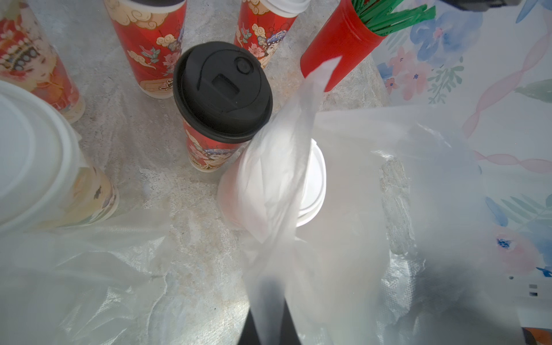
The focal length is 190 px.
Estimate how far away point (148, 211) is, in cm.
27.0
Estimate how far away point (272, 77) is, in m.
0.402
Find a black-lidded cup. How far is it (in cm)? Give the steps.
Location: (223, 92)
Edges: (181, 113), (271, 92)
Size in pixels = √((271 - 181)² + (113 - 92)²) = 92 px
Real size ≈ 7.9 cm
Depth = focal length × real size / size in pixels = 190 × 7.9 / 92 = 16.3 cm
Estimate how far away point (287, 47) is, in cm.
43.4
